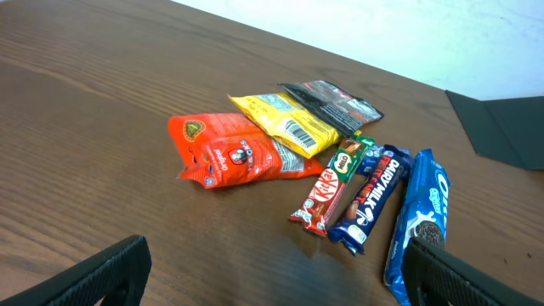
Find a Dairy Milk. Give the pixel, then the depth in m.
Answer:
(373, 200), 0.273 m

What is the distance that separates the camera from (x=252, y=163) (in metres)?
0.261

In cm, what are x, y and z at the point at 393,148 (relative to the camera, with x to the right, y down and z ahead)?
(14.0, -0.6, 32.4)

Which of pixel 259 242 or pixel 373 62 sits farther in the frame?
pixel 373 62

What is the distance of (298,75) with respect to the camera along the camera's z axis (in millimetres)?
479

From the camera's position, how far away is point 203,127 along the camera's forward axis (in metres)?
0.277

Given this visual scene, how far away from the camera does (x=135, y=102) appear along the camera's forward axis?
340mm

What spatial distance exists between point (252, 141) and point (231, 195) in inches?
2.28

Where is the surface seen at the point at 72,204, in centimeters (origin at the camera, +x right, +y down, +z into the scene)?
(-17.1, 4.3, 23.3)

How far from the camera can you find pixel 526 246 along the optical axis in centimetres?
31.0

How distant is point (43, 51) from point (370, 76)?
1.736 feet

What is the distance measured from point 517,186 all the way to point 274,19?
0.515m

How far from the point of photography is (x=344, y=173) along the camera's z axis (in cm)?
28.5

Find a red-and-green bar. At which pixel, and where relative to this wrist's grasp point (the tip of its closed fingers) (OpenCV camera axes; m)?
[334,184], offset (0.061, -0.003, 0.181)

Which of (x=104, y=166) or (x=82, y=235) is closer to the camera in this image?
(x=82, y=235)

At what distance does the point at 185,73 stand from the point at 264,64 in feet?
0.460

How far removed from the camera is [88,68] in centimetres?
36.9

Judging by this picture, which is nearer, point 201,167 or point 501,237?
point 201,167

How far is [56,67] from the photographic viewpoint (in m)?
0.356
